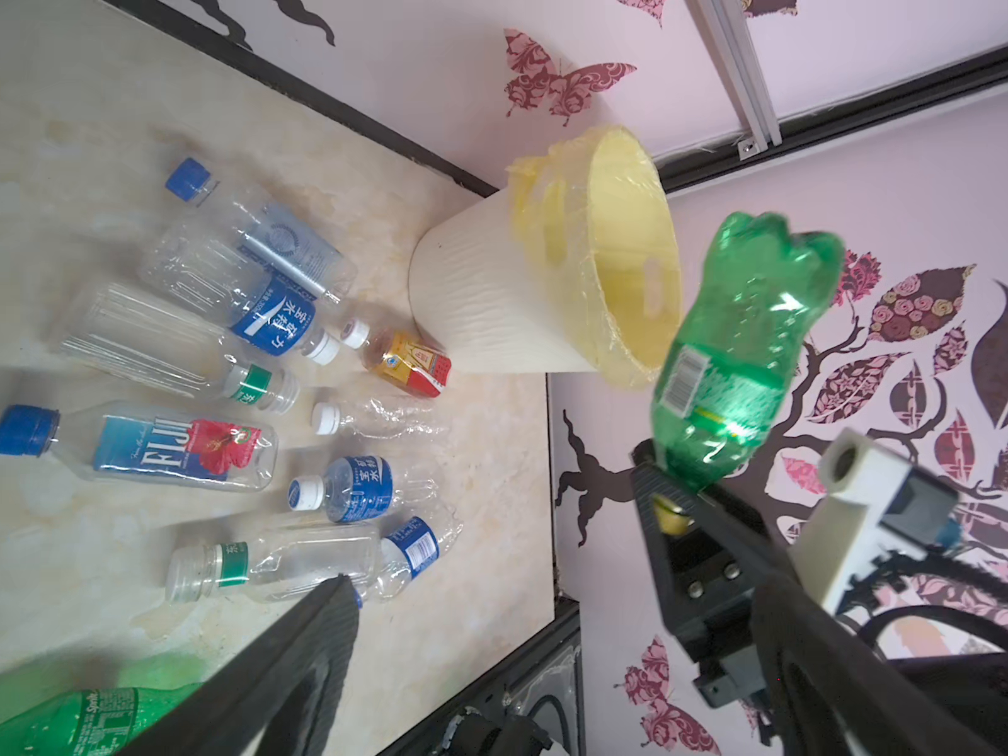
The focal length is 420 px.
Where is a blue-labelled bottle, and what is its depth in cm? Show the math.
Pixel: (118, 439)
Opposite edges: (131, 480), (136, 404)
Size in the image = √((136 − 131)² + (480 − 404)²) = 76 px
Physical size ≈ 5.3 cm
Distance = focal length × physical size / size in the image = 420 × 5.3 / 76 = 29.3 cm
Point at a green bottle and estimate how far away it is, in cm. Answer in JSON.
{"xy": [773, 274], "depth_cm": 19.7}
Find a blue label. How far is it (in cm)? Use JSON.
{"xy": [277, 321], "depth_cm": 38.6}
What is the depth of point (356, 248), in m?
0.523
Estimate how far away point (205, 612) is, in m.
0.375
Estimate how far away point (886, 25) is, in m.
0.479
